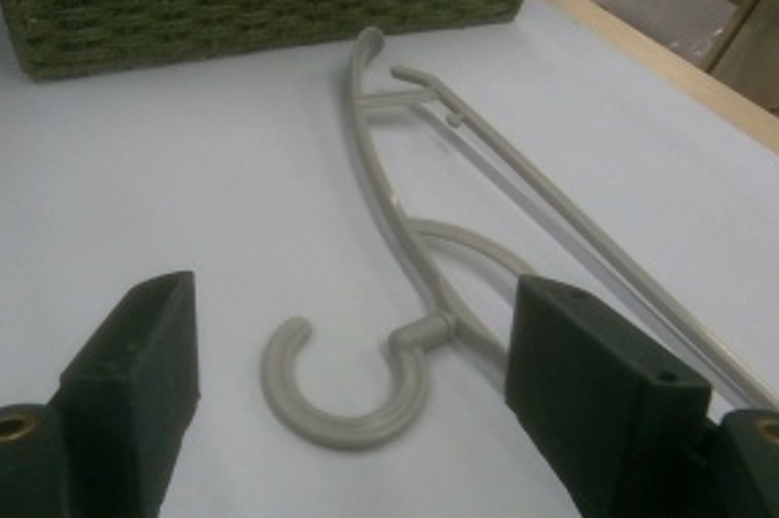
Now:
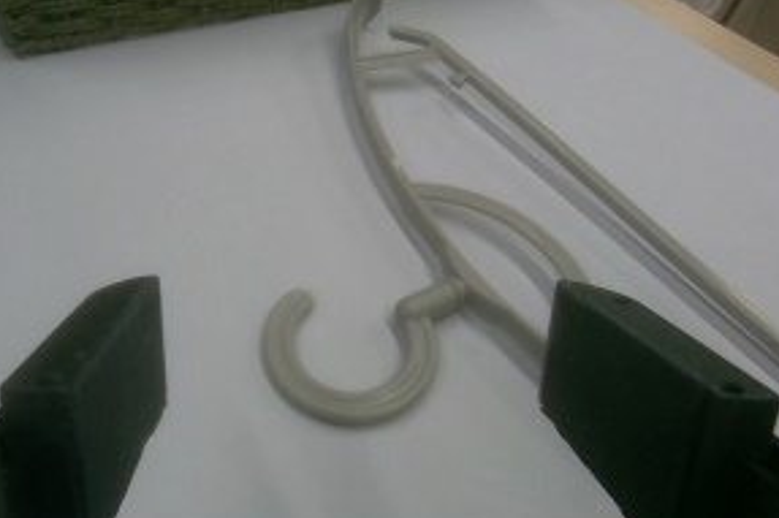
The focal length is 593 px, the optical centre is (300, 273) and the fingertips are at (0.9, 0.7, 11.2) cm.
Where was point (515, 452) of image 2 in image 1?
[497, 478]
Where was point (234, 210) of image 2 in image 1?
[238, 238]
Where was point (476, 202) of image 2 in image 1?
[469, 239]
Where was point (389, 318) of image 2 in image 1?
[383, 347]
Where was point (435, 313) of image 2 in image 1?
[427, 344]
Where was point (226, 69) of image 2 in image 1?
[233, 101]
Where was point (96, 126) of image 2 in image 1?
[108, 151]
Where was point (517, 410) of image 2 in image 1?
[500, 438]
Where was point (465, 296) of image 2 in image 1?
[455, 329]
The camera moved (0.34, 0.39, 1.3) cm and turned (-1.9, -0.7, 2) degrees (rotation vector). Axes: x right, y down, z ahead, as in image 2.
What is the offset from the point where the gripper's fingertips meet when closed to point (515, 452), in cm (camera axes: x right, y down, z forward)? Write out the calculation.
Match in image 1: (497, 478)
Lens distortion: small
Corrected for the turn = (497, 478) rotated by (1.9, 0.7, -2) degrees = (510, 450)
Shift in x = 510 − 515 = -5 px, too small to triangulate
Depth ≈ 20.2 cm
Right of the camera = (x − centre x) × depth / focal length = (515 − 300) × 20.2 / 593 = 7.3 cm
Down from the camera = (y − centre y) × depth / focal length = (452 − 273) × 20.2 / 593 = 6.1 cm
From the fingertips = (right, down, depth) − fingertips = (7.3, 6.1, 20.2) − (0.9, 0.7, 11.2) = (6.4, 5.4, 9.0) cm
Would closing now pinch that exact spot? no
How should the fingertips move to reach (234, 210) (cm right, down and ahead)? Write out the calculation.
Match in image 1: (238, 238)
Lens distortion: small
Corrected for the turn = (238, 238) rotated by (1.9, 0.7, -2) degrees = (244, 220)
Shift in x = 244 − 234 = 10 px
Pixels from centre = 244 − 300 = -56 px
Depth = (focal length × move right − pixels from centre × move ahead) / shift = (593 × 0.34 − (-56) × 1.3) / 10 = (201.62 − (-72.8)) / 10 = 274.42 / 10 = 27.4 cm
Right of the camera = (x − centre x) × depth / focal length = (234 − 300) × 27.4 / 593 = -3.0 cm
Down from the camera = (y − centre y) × depth / focal length = (210 − 273) × 27.4 / 593 = -2.9 cm
From the fingertips = (right, down, depth) − fingertips = (-3.0, -2.9, 27.4) − (0.9, 0.7, 11.2) = (-3.9, -3.6, 16.2) cm
Would closing now pinch that exact spot? no
